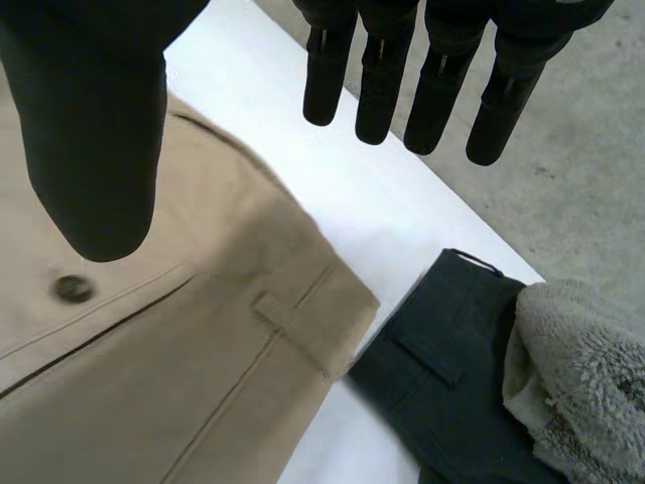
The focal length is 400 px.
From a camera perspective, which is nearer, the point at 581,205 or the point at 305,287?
the point at 305,287

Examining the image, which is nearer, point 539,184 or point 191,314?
point 191,314

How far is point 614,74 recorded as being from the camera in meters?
0.471

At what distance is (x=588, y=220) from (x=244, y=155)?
0.473m

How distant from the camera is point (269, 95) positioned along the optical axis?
0.504 meters

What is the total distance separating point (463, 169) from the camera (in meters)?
0.604

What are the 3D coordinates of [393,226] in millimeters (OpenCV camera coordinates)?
(88, -15, 469)

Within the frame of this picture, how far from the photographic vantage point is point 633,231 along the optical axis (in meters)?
0.518

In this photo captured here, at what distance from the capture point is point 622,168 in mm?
499

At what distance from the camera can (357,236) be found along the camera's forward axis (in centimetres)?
42.6

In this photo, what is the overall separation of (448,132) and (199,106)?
0.365 m

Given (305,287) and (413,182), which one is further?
(413,182)

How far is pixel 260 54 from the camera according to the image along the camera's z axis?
55.1 centimetres

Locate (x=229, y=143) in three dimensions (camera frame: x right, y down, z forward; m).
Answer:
(-0.085, -0.090, 0.376)

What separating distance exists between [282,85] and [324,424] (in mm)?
424

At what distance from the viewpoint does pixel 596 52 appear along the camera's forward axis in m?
0.472

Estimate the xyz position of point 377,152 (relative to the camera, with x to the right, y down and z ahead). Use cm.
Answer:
(8.2, -12.1, 55.8)

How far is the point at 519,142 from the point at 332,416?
1.503 ft

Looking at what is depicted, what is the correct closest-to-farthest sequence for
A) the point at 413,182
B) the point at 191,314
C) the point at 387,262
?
the point at 191,314, the point at 387,262, the point at 413,182

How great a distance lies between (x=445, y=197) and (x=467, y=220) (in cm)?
4.6

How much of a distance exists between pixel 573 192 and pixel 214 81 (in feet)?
1.612

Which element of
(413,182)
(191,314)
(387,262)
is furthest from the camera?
(413,182)

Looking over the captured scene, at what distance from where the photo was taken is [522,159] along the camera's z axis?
1.822ft
